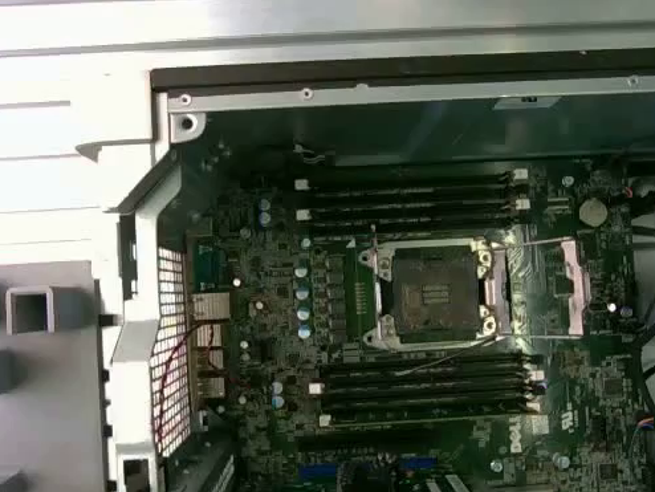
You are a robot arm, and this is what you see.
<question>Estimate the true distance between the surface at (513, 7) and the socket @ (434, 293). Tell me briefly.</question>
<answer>Close to 22.3 centimeters.</answer>
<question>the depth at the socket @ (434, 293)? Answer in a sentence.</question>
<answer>That's 35.9 centimeters.</answer>
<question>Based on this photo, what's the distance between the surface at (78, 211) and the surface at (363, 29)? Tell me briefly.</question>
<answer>24.8 centimeters</answer>
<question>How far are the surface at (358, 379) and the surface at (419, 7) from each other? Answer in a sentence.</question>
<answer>The distance is about 27.5 centimeters.</answer>
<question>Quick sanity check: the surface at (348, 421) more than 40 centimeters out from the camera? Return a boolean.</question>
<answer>false</answer>
